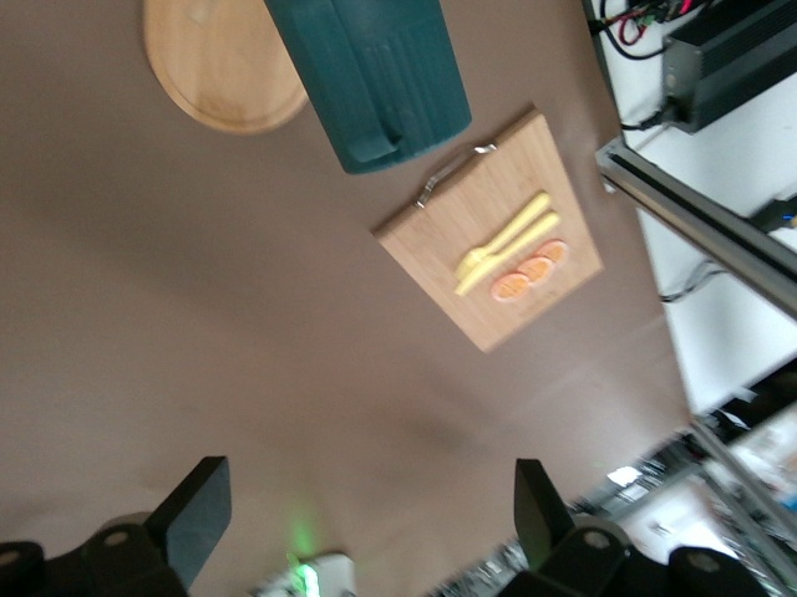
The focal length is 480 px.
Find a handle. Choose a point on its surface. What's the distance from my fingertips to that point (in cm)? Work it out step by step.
Where the fingertips would meet: at (372, 486), depth ≈ 16.4 cm
Handle: at (541, 202), depth ≈ 62.7 cm
Ahead = object depth − fingertip depth = 62.7 − 16.4 = 46.3 cm
Right of the fingertips ≈ 19.0 cm
Down from the fingertips ≈ -19.5 cm
Total distance = √(ahead² + right² + down²) = √(46.3² + 19.0² + (-19.5)²) = 53.7 cm
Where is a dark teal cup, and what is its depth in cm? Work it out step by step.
Location: (375, 61)
Edges: (307, 94), (446, 29)
Apparent span = √((446 − 307)² + (94 − 29)²) = 153 px
Real span ≈ 6.8 cm
Depth = focal length × real span / apparent span = 480 × 6.8 / 153 = 21.3 cm
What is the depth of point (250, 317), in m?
0.606
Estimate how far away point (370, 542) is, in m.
1.213
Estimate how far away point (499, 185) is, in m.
0.592
